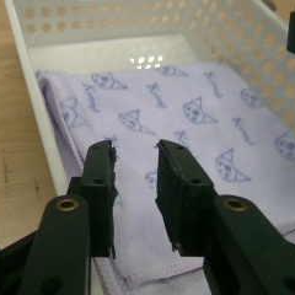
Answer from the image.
How far away from the viewer does the folded cloth seen at (x=191, y=123) sit? Roughly is fine.
=> 9 inches
Is the spot at (x=284, y=29) out past 16 inches from the camera?
=> No
What is the range offset of the spot at (x=268, y=23) behind the spot at (x=184, y=263)? Roughly is fine.
=> 4 inches
Tell me the distance from the viewpoint to the spot at (x=203, y=107). Roughly is fine.
=> 9 inches
